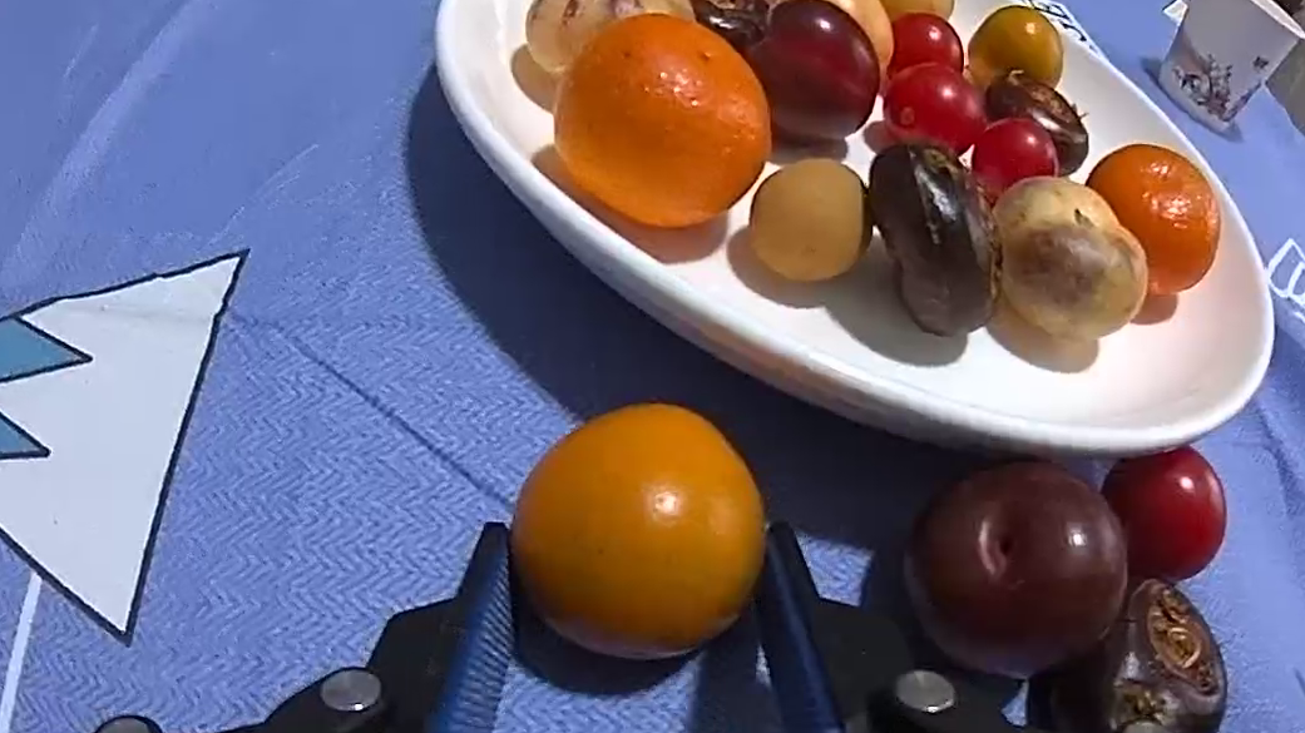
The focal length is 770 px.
Q: With the small red tomato at 1163,501 as the goal, is the required motion of the orange fruit at 642,513 to the left or to the right in the image?
A: right
Q: Suppose the fingers open to 20 millimeters. Is the orange fruit at 642,513 too wide to slip between them? Answer yes or no.
A: yes
